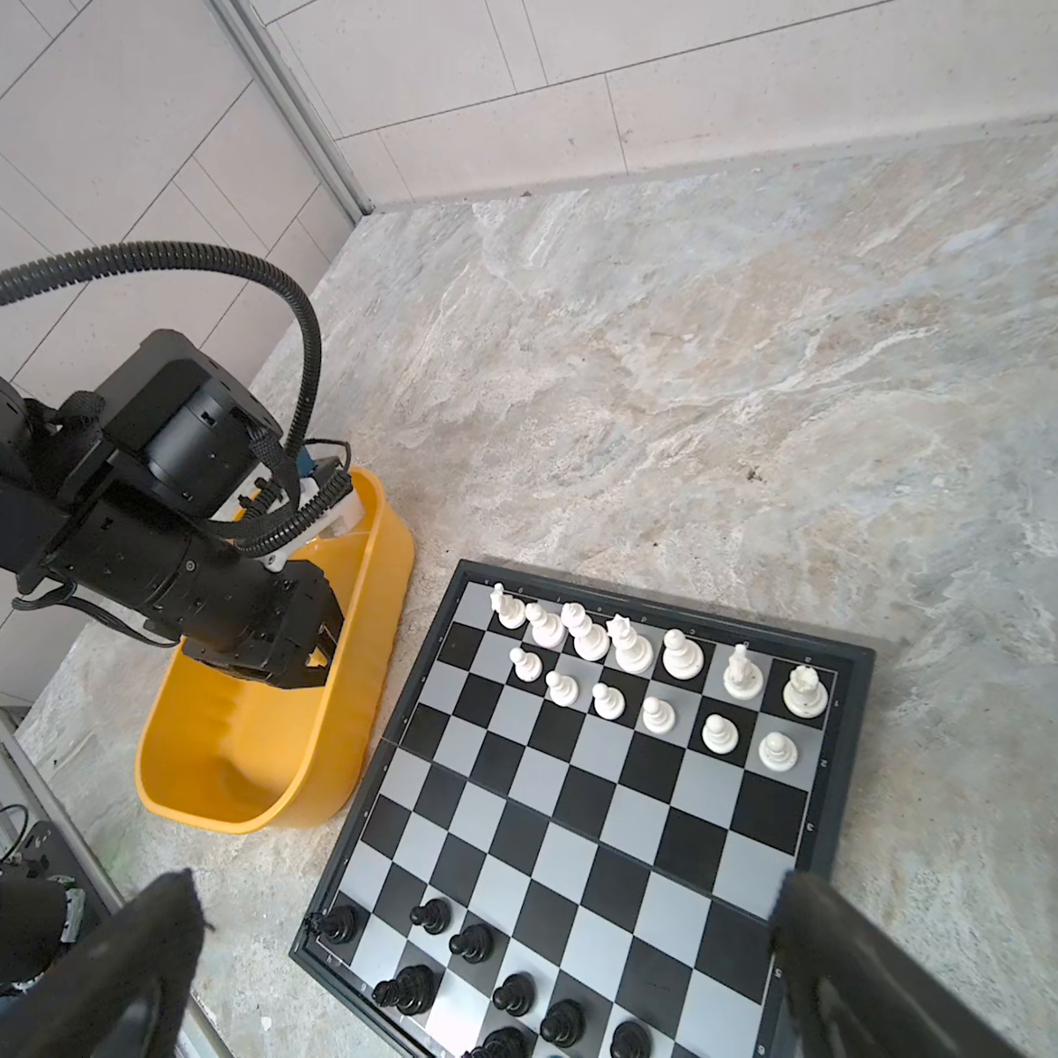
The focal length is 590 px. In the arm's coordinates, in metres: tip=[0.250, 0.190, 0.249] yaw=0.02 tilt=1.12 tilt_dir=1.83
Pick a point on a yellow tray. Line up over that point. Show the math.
Yellow tray: pixel (251, 755)
Where the gripper would land: (701, 963)
Offset right in the picture ≈ -0.309 m
Offset up in the picture ≈ 0.136 m
Picture right, in the arm's axes = (cos(yaw), sin(yaw)) = (cos(0.02), sin(0.02)) = (1.000, 0.020)
Picture up, in the arm's axes = (-sin(yaw), cos(yaw)) = (-0.020, 1.000)
Move = offset right × picture right + offset up × picture up = -0.309 × (1.000, 0.020) + 0.136 × (-0.020, 1.000) = (-0.312, 0.130) m
Target = tip + move = (0.250, 0.190) + (-0.312, 0.130) = (-0.062, 0.320) m
Length of the move = √((-0.312)² + 0.130²) = 0.338 m
Lined up before the move (within 0.02 m)? 0.338 ≥ 0.02, so no
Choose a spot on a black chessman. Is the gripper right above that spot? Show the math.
Black chessman: pixel (404, 994)
Where the gripper would land: (701, 963)
Offset right in the picture ≈ -0.146 m
Offset up in the picture ≈ -0.009 m
Picture right, in the arm's axes = (cos(yaw), sin(yaw)) = (cos(0.02), sin(0.02)) = (1.000, 0.020)
Picture up, in the arm's axes = (-sin(yaw), cos(yaw)) = (-0.020, 1.000)
Move = offset right × picture right + offset up × picture up = -0.146 × (1.000, 0.020) + (-0.009) × (-0.020, 1.000) = (-0.146, -0.012) m
Target = tip + move = (0.250, 0.190) + (-0.146, -0.012) = (0.104, 0.178) m
Length of the move = √((-0.146)² + (-0.012)²) = 0.146 m
Lined up (within 0.02 m)? 0.146 ≥ 0.02, so no
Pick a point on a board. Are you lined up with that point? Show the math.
Board: pixel (615, 843)
Where the gripper would land: (701, 963)
Offset right in the picture ≈ -0.031 m
Offset up in the picture ≈ 0.048 m
Picture right, in the arm's axes = (cos(yaw), sin(yaw)) = (cos(0.02), sin(0.02)) = (1.000, 0.020)
Picture up, in the arm's axes = (-sin(yaw), cos(yaw)) = (-0.020, 1.000)
Move = offset right × picture right + offset up × picture up = -0.031 × (1.000, 0.020) + 0.048 × (-0.020, 1.000) = (-0.032, 0.047) m
Target = tip + move = (0.250, 0.190) + (-0.032, 0.047) = (0.218, 0.237) m
Length of the move = √((-0.032)² + 0.047²) = 0.057 m
Lined up (within 0.02 m)? 0.057 ≥ 0.02, so no
